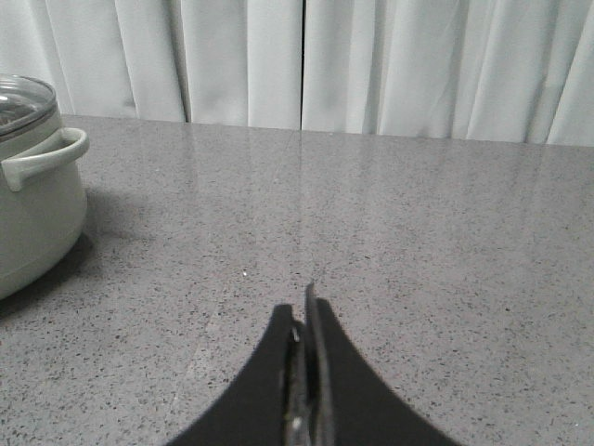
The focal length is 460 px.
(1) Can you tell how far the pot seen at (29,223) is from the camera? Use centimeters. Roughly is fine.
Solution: 36
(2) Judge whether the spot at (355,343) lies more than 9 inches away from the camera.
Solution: yes
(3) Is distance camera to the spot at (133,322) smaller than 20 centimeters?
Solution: no
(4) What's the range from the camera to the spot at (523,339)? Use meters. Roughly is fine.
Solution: 0.35
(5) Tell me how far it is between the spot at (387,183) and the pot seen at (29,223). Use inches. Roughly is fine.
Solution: 16
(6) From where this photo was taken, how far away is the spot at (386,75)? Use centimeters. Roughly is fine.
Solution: 71
